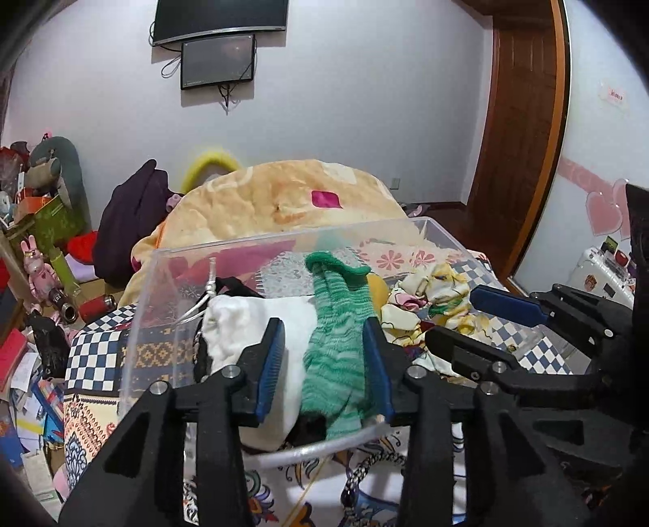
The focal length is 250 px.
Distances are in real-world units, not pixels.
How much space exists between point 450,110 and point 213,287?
2.12 m

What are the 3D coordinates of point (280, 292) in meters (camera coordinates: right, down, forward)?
(-0.038, 0.026, 0.208)

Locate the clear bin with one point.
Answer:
(260, 247)

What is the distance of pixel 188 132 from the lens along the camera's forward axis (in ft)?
3.58

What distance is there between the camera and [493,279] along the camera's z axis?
0.16 meters

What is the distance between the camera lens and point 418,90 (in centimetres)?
136.0

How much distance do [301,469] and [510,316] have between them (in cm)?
16.6

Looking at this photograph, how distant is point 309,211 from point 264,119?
3.136ft

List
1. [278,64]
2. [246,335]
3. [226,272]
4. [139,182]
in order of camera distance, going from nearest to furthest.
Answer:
[246,335], [226,272], [139,182], [278,64]

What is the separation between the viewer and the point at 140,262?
18.26 inches

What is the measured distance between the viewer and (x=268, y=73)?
41.41 inches

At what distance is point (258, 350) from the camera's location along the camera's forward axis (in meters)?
0.09

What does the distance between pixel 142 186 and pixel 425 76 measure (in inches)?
71.60

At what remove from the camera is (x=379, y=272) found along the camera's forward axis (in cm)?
25.1

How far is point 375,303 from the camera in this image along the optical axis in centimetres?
18.1

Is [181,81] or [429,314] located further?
[181,81]

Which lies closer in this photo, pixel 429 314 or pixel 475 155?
pixel 429 314

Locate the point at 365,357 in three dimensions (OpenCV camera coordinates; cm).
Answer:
(1.8, 4.4, 10.6)
